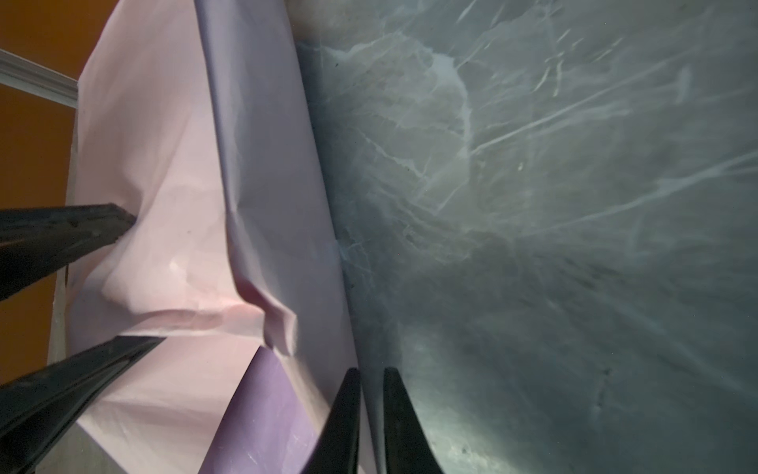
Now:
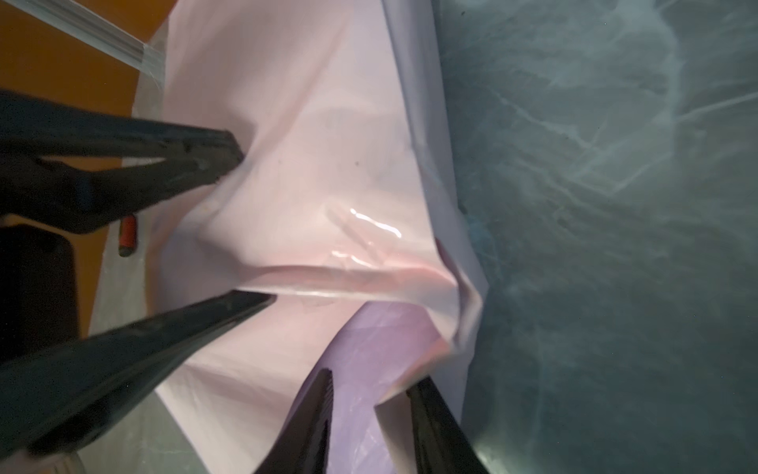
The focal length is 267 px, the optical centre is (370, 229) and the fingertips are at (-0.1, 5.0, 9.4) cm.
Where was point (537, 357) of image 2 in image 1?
[400, 347]
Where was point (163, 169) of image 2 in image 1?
[59, 240]
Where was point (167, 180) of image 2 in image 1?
[66, 248]
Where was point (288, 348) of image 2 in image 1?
[211, 371]
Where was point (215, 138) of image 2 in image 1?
[97, 212]
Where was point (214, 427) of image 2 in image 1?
[146, 453]
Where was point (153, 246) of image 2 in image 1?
[69, 301]
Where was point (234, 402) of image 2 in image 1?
[163, 427]
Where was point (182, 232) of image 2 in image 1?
[88, 288]
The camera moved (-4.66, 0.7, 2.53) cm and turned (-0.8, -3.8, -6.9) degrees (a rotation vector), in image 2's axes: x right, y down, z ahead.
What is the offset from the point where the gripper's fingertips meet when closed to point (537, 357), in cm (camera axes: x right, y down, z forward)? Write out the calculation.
Same point in image 1: (400, 347)
Lens distortion: small
Without the rotation = (400, 347) rotated by (0.8, 3.8, 6.9) degrees = (404, 347)
Parallax in x = 404 - 537 = -133 px
Pixels from centre = 404 - 370 = 34 px
Depth = (focal length · move right - pixels from centre · move ahead) / parallax = (267 · (-4.66) - 34 · 2.53) / (-133) = (-1244.22 - 86.02) / (-133) = -1330.24 / (-133) = 10.0 cm
Right of the camera ≈ 6.3 cm
Down from the camera ≈ 4.5 cm
Offset = (right, down, depth) - fingertips = (6.3, 4.5, 10.0) - (-0.1, 5.0, 9.4) = (6.4, -0.5, 0.6) cm
If I closed now, would that point be between the fingertips? no
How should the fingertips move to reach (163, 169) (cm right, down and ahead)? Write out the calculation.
Same point in image 1: (59, 240)
Lens distortion: small
Without the rotation = (59, 240) rotated by (0.8, 3.8, 6.9) degrees = (99, 202)
Parallax in x = 99 - 163 = -64 px
Pixels from centre = 99 - 370 = -271 px
Depth = (focal length · move right - pixels from centre · move ahead) / parallax = (267 · (-4.66) - (-271) · 2.53) / (-64) = (-1244.22 - (-685.63)) / (-64) = -558.59 / (-64) = 8.7 cm
Right of the camera = (x - centre x) · depth / focal length = (163 - 370) · 8.7 / 267 = -6.7 cm
Down from the camera = (y - centre y) · depth / focal length = (169 - 229) · 8.7 / 267 = -2.0 cm
Offset = (right, down, depth) - fingertips = (-6.7, -2.0, 8.7) - (-0.1, 5.0, 9.4) = (-6.6, -7.0, -0.7) cm
If I closed now, would that point be between the fingertips? no
